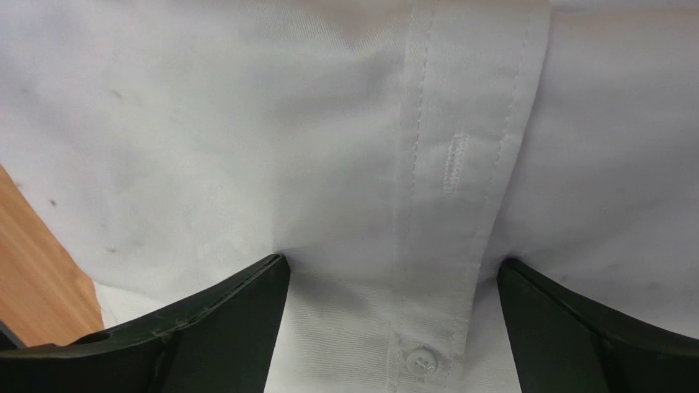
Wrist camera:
What's the distance between the gripper's fingertips and the button placket at (423, 358)? Tell me briefly.
3.8 cm in a straight line.

